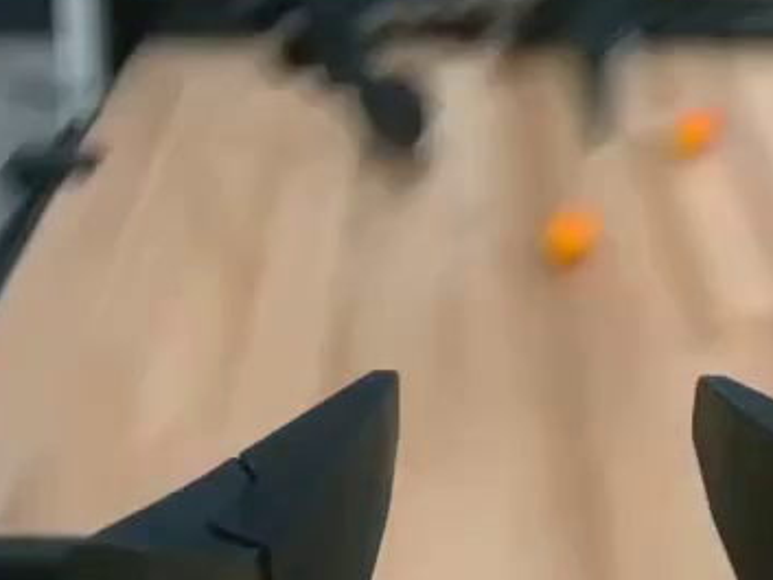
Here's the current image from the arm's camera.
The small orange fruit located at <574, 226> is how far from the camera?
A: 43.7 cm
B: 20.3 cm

A

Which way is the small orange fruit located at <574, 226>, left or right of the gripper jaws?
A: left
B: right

B

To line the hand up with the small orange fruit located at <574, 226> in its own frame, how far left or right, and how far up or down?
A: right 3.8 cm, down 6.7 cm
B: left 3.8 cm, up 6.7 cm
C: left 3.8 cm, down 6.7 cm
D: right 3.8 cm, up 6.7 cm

A

